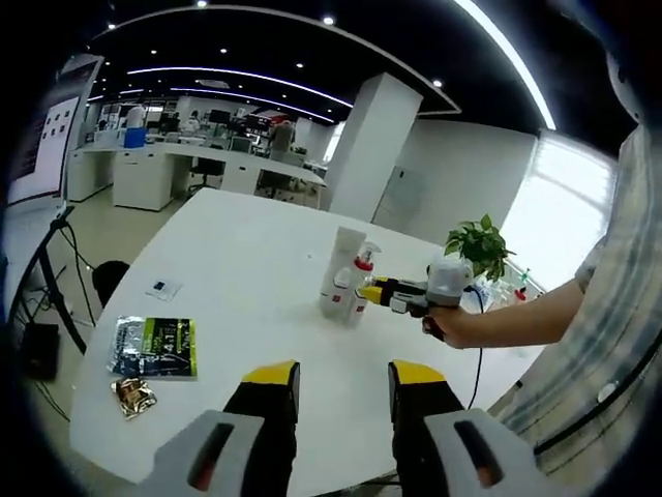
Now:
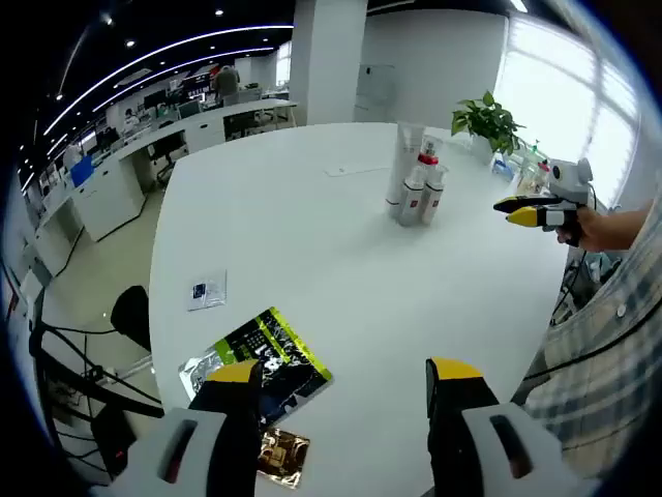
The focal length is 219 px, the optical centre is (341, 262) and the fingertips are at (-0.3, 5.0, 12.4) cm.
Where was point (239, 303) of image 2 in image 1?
[176, 308]
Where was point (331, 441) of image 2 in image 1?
[169, 412]
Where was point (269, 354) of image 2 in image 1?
[171, 342]
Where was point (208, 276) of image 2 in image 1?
[169, 281]
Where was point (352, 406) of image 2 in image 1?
[197, 401]
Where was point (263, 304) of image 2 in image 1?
[188, 315]
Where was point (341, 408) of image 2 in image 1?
[190, 398]
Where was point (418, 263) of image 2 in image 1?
[315, 347]
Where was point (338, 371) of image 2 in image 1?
[204, 378]
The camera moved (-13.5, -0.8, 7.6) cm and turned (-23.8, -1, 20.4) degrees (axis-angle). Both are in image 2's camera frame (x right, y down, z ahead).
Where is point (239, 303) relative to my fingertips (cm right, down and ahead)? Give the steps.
Same point in image 1: (176, 308)
Lens distortion: too large to triangulate
Estimated depth ≈ 26.3 cm
Right of the camera ≈ -13.4 cm
Down from the camera ≈ 5.5 cm
From the fingertips = (right, down, depth) - fingertips = (-13.4, 5.5, 26.3) - (-0.3, 5.0, 12.4) = (-13.1, 0.5, 13.9) cm
Between the fingers? no
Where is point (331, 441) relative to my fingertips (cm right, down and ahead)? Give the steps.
Same point in image 1: (169, 412)
Lens distortion: too large to triangulate
Estimated depth ≈ 16.2 cm
Right of the camera ≈ -0.9 cm
Down from the camera ≈ 17.7 cm
From the fingertips = (right, down, depth) - fingertips = (-0.9, 17.7, 16.2) - (-0.3, 5.0, 12.4) = (-0.6, 12.7, 3.8) cm
Between the fingers? no
